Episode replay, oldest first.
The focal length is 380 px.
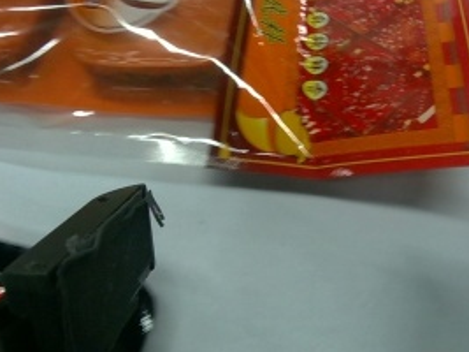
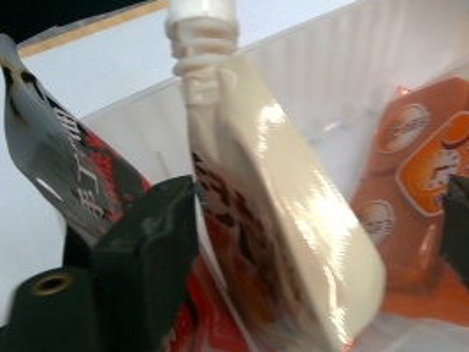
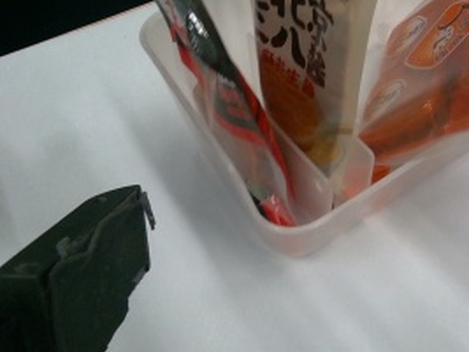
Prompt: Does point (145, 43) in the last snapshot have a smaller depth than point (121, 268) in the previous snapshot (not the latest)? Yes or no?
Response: no

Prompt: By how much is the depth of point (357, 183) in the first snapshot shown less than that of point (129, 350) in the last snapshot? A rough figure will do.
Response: 83mm

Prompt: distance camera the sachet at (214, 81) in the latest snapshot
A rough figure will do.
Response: 145mm

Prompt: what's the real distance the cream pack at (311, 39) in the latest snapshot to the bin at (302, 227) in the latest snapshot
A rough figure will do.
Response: 84mm

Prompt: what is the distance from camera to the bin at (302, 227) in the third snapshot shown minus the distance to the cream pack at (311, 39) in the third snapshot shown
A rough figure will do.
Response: 23mm

